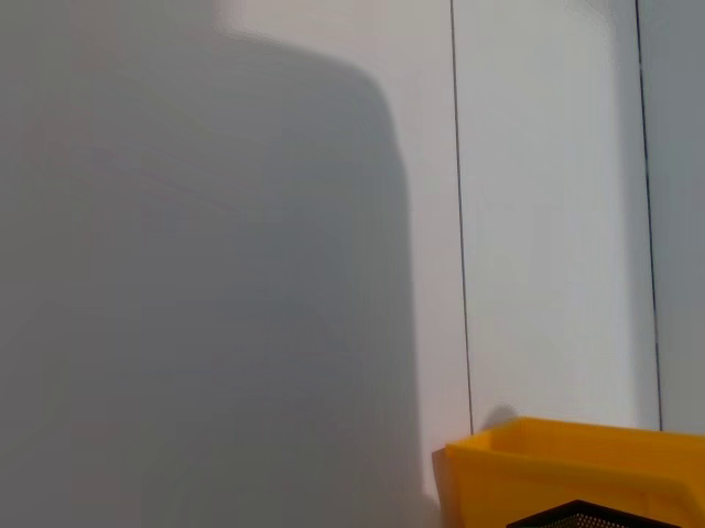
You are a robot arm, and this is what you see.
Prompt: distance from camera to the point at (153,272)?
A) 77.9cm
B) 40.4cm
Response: B

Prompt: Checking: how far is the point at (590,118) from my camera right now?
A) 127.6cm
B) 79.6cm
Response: B

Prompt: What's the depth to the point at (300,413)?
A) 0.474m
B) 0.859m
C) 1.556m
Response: A

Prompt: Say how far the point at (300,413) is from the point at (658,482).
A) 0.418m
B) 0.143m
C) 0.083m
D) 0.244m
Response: D

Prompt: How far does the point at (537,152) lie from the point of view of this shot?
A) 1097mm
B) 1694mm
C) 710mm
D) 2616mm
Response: C

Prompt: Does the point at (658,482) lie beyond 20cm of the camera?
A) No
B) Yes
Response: B

